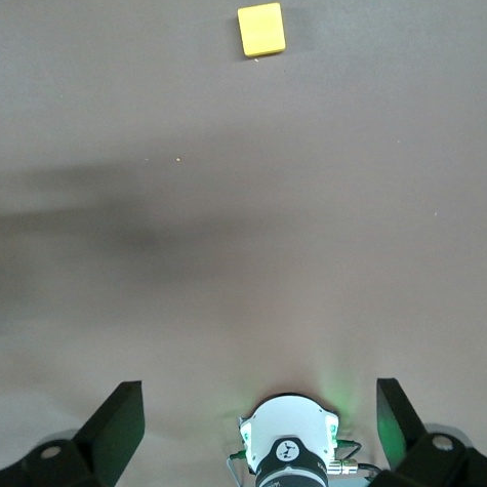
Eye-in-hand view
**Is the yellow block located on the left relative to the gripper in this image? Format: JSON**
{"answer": true}

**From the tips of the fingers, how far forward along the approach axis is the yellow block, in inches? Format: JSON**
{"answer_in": 12.9}

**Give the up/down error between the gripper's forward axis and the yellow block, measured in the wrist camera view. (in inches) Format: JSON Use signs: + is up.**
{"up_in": 11.1}

